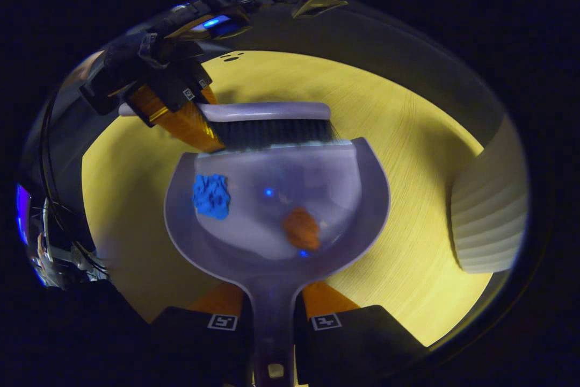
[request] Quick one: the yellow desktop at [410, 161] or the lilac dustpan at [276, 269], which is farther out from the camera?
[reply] The yellow desktop
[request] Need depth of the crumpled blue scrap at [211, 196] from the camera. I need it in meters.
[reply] Around 0.173 meters
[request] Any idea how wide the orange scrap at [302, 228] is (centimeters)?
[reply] Around 3.3 centimeters
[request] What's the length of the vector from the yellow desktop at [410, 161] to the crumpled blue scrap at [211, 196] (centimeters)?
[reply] Around 26.2 centimeters
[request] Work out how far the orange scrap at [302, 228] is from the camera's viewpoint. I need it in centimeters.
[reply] Around 15.8 centimeters
